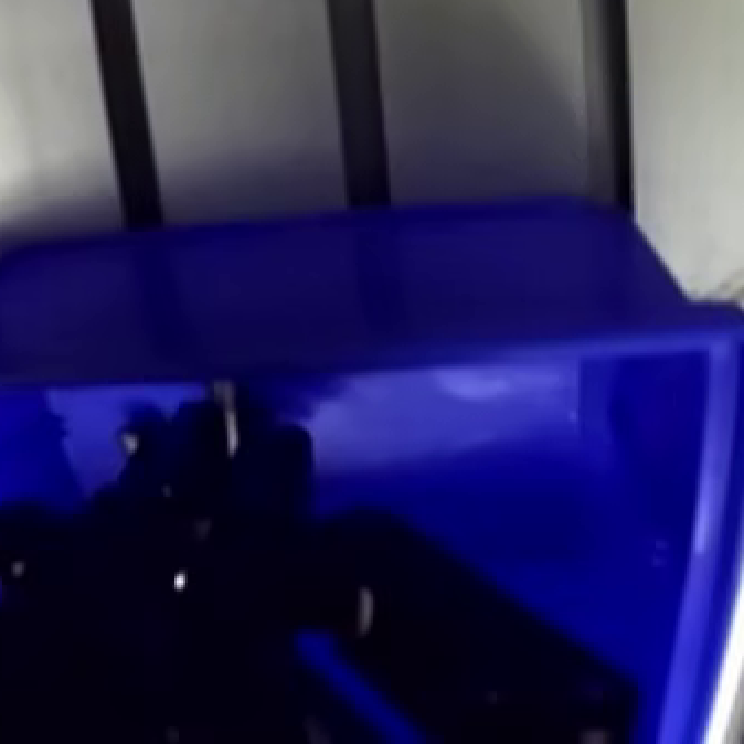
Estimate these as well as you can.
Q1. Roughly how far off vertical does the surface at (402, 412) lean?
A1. 87 degrees.

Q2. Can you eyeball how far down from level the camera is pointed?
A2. 64 degrees.

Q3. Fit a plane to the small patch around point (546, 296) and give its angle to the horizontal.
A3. 89 degrees.

